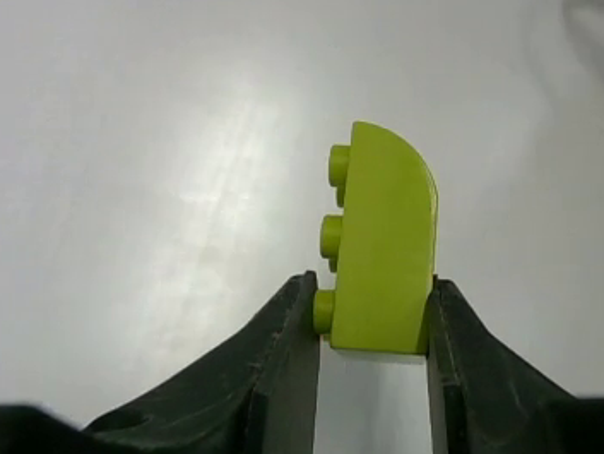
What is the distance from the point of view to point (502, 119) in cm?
25.8

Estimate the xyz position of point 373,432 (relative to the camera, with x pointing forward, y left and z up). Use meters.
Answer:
(0.225, -0.024, -0.069)

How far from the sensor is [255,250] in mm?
237

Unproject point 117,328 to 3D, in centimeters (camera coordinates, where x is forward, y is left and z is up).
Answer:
(22.7, 5.8, -3.2)

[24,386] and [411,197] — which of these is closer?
[411,197]

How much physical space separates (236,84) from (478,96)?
0.09 metres

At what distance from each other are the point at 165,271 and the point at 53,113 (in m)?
0.07

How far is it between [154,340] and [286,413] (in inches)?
5.12

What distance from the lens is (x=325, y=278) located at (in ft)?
0.77

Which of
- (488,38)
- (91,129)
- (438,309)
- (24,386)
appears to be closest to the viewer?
(438,309)

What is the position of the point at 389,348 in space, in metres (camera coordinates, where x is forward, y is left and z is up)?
(0.130, -0.017, -0.024)

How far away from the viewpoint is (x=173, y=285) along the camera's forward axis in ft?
0.76

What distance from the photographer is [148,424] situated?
0.08 m

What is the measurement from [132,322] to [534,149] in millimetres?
161

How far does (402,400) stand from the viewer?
0.750 ft

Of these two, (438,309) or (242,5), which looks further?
(242,5)

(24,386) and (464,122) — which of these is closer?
(24,386)

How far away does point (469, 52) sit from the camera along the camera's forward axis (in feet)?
0.86

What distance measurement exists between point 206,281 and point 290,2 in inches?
4.41

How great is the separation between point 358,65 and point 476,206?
7.1 cm

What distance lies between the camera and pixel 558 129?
0.26 metres

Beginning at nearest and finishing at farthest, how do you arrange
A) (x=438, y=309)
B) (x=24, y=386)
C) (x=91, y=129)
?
(x=438, y=309), (x=24, y=386), (x=91, y=129)

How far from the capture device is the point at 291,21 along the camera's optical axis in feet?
0.85
